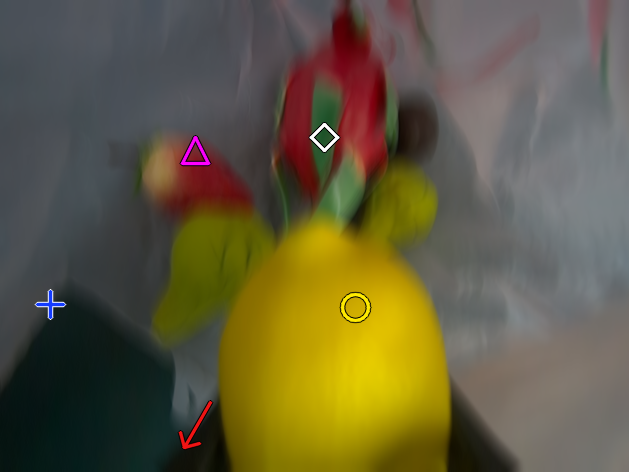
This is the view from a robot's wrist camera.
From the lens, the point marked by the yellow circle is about sixty-four millimetres away.
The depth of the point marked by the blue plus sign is one hundred eighty-one millimetres.
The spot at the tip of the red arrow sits sixty-one millimetres from the camera.
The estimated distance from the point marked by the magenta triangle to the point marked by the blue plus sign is one hundred twenty-eight millimetres.
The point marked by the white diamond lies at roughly one hundred seventy-seven millimetres from the camera.
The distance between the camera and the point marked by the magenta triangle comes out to one hundred eighty-one millimetres.
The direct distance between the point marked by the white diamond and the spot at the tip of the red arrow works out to one hundred sixty-one millimetres.
